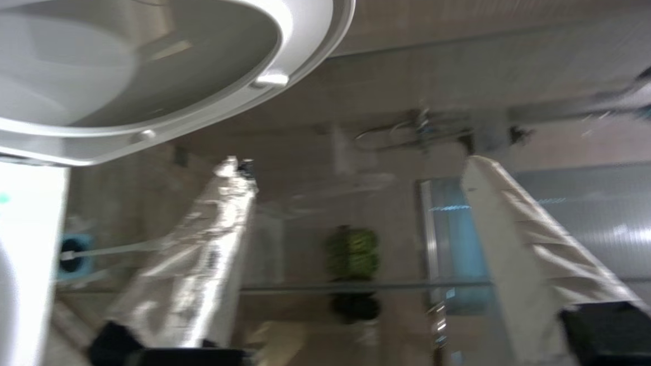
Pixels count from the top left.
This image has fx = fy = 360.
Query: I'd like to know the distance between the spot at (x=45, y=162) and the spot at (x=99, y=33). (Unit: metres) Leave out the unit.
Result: 0.31
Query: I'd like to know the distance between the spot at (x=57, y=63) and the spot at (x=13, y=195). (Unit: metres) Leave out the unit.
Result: 0.25
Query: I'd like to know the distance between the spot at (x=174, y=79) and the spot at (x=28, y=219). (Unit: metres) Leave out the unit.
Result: 0.32
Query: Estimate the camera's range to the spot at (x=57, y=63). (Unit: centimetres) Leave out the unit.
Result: 37
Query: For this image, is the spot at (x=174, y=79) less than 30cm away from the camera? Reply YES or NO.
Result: NO.
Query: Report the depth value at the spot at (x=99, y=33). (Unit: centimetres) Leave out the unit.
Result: 35
